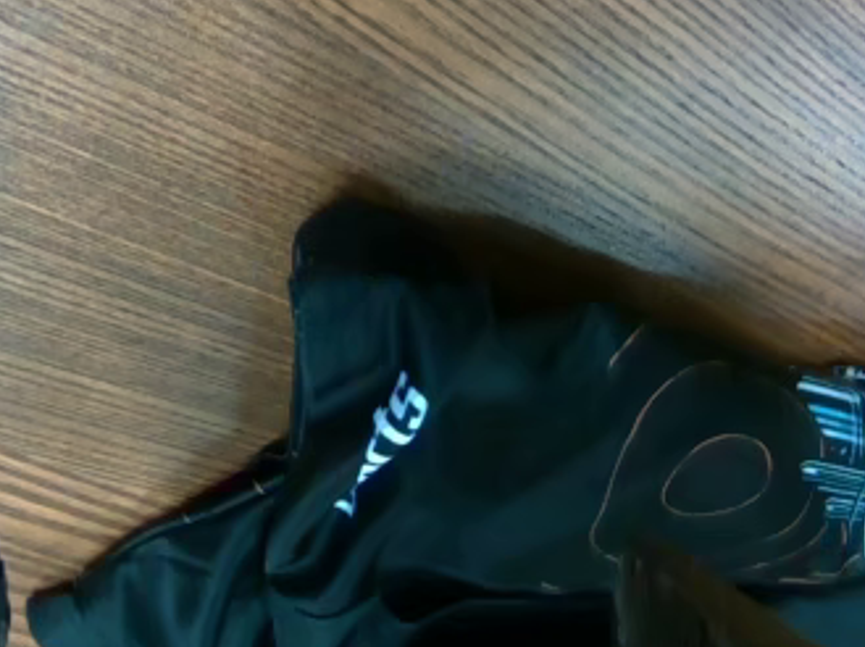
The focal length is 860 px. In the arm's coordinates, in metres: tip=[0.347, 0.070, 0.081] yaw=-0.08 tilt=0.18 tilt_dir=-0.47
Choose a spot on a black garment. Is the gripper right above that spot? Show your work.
Black garment: at (364, 595)
Spot straight below the gripper: (239, 211)
Gap right in the picture ≈ 0.025 m
Gap up in the picture ≈ -0.092 m
Picture right, in the arm's axes = (cos(yaw), sin(yaw)) = (cos(-0.08), sin(-0.08)) = (0.997, -0.080)
Picture up, in the arm's axes = (-sin(yaw), cos(yaw)) = (0.080, 0.997)
Move = gap right * picture right + gap up * picture up = 0.025 * (0.997, -0.080) + (-0.092) * (0.080, 0.997) = (0.018, -0.094) m
Goal = tip + move = (0.347, 0.070) + (0.018, -0.094) = (0.365, -0.024) m
Length of the move = sqrt(0.018^2 + (-0.094)^2) = 0.096 m
Lined up (within 0.02 m)? 0.096 >= 0.02, so no
